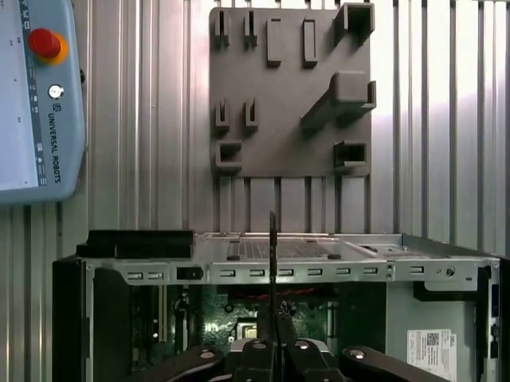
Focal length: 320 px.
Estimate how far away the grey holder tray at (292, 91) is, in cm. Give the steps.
Real span ≈ 20.1 cm
Edge pixels: (210, 91), (374, 89)
Span in the image = √((374 - 210)² + (91 - 89)²) = 164 px
Depth = focal length · real span / span in the image = 320 · 20.1 / 164 = 39.2 cm
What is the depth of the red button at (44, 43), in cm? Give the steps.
Real span ≈ 2.8 cm
Edge pixels: (35, 53), (53, 34)
Span in the image = √((53 - 35)² + (53 - 34)²) = 26 px
Depth = focal length · real span / span in the image = 320 · 2.8 / 26 = 34.5 cm
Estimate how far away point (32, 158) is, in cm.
35.9
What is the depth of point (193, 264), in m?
0.236
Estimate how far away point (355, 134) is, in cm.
41.0
